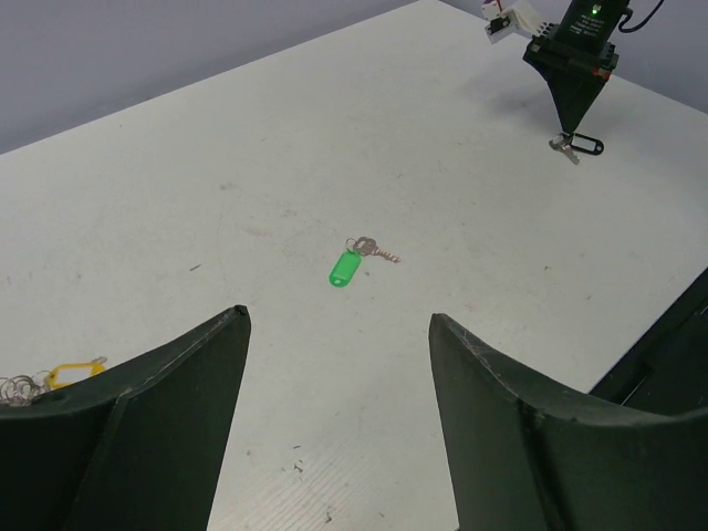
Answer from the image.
Query: Drag the yellow tag at pixel (70, 373) horizontally toward the nearest side edge of the frame. Which of its sides is at the front, right or left?
Result: Left
Query: If the yellow tag at pixel (70, 373) were mistakenly moved to exactly where the tiny silver key at pixel (365, 246) is, would it shift to the right or left?
Result: Right
